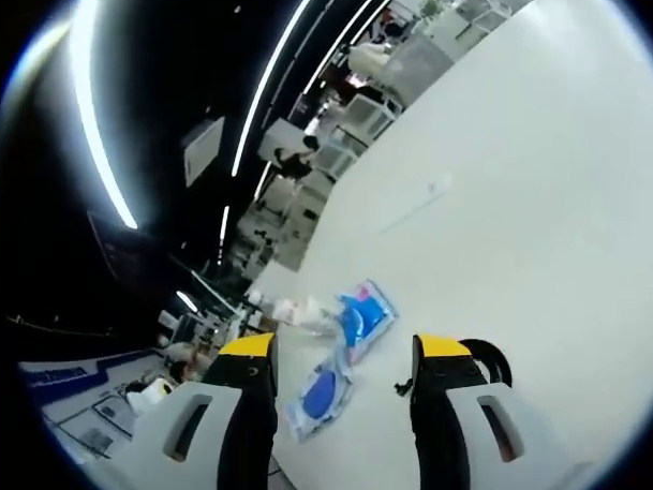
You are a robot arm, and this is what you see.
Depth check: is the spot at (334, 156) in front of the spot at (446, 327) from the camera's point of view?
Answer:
no
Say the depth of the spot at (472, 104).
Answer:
1.1 ft
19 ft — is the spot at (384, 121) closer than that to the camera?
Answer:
yes
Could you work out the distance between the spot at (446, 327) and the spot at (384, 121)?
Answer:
8.7 ft
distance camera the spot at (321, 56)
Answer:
13.5 ft
